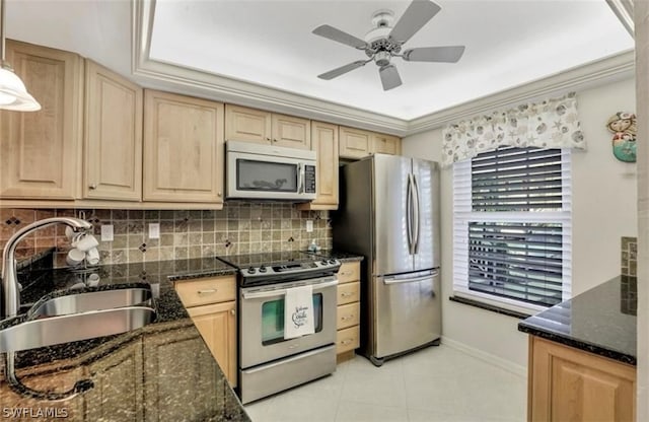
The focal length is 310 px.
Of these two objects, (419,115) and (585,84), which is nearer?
(585,84)

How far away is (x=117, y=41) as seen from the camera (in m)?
1.63

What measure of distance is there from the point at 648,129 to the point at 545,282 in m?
2.45

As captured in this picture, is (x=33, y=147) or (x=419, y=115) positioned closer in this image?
(x=33, y=147)

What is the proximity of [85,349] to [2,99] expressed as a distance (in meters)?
0.91

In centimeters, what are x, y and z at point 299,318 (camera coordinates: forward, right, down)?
(233, -19, 80)

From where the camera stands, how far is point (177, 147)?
228 cm

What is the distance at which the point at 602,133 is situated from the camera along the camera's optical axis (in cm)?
213

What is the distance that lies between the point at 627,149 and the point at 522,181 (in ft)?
2.24

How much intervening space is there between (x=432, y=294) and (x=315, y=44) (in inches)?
94.9

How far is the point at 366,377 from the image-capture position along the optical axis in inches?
98.7

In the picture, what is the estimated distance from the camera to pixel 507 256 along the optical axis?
2.71 m

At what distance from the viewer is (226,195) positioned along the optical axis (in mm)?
2445

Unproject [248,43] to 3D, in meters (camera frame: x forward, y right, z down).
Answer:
(2.19, -0.53, -1.18)

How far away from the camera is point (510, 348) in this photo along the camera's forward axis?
8.59ft

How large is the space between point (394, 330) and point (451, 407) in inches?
28.7

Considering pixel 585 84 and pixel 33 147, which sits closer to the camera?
pixel 33 147

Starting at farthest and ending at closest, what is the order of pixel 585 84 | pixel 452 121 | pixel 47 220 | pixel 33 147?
pixel 452 121
pixel 585 84
pixel 33 147
pixel 47 220

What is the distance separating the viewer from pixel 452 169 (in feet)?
10.1

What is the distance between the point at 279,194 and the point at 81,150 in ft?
4.34

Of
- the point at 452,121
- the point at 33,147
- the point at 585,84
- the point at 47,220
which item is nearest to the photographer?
the point at 47,220

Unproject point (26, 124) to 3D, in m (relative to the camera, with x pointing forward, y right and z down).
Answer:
(1.63, -1.55, -0.45)

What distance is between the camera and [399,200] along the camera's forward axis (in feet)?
9.12
